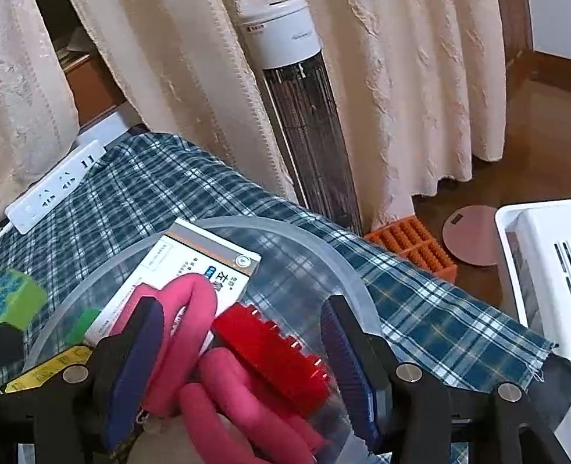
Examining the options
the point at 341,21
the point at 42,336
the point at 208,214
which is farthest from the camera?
the point at 341,21

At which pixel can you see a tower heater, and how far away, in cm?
[298, 115], 60.4 cm

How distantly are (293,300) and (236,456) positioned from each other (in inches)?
4.35

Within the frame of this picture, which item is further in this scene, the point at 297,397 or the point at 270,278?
the point at 270,278

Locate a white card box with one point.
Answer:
(196,266)

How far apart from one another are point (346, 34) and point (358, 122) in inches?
8.78

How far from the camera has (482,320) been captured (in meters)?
0.163

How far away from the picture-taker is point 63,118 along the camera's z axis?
1.362 feet

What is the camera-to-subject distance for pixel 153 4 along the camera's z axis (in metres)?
0.430

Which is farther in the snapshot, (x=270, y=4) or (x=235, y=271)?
(x=270, y=4)

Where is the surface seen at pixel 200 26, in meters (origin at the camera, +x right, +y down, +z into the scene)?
(-0.114, -0.289, 0.435)

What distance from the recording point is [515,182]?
118.4 cm

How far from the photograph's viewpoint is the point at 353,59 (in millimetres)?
716

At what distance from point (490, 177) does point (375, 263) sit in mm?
1296

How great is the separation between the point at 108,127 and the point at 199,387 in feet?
1.821

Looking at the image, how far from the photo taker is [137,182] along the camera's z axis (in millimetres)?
405

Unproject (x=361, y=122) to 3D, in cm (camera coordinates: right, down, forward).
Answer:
(18.9, -26.1, 83.2)

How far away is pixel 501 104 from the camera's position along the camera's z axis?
3.563ft

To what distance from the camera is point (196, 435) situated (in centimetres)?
12.9
